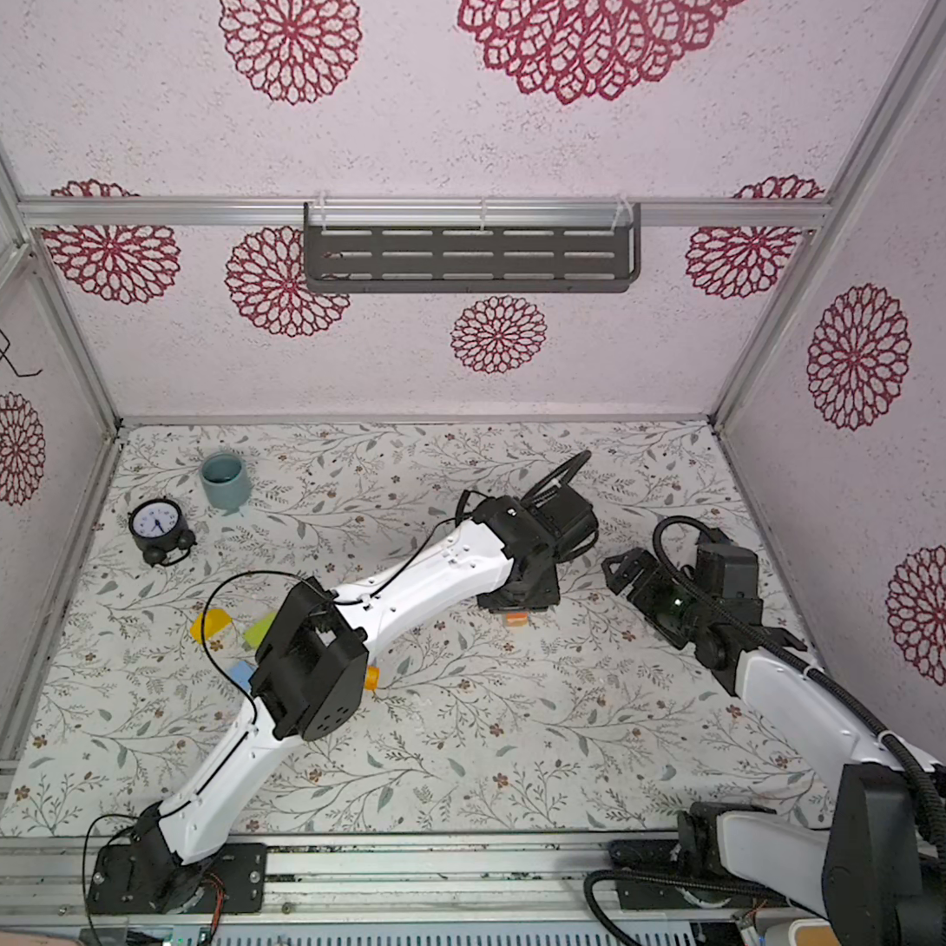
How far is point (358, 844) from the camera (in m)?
0.79
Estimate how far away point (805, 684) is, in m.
0.56
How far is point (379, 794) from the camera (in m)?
0.82
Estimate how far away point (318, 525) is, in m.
1.09
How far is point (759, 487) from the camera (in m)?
1.20
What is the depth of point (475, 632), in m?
0.96
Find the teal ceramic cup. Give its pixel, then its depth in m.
(226, 484), 1.058 m
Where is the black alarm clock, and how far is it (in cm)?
(158, 526), 105.0 cm
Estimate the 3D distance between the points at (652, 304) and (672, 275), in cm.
5.7
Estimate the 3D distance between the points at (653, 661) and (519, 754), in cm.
25.0
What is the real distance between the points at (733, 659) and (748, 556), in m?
0.12
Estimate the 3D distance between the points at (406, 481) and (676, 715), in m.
0.55
